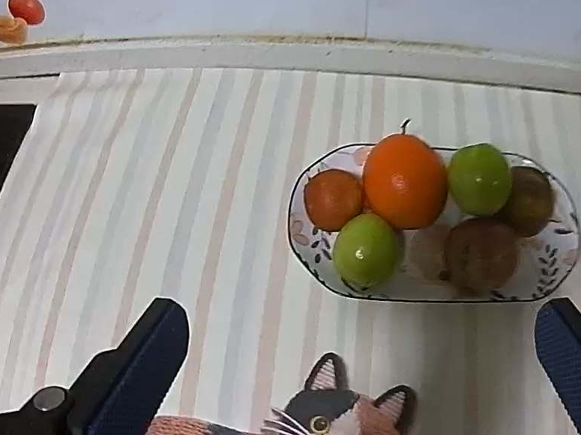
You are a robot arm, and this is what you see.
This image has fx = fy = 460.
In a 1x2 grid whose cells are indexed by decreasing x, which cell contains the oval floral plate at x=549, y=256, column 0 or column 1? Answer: Column 0
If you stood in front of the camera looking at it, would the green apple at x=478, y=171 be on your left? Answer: Yes
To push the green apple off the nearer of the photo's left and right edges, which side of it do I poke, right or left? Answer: Left
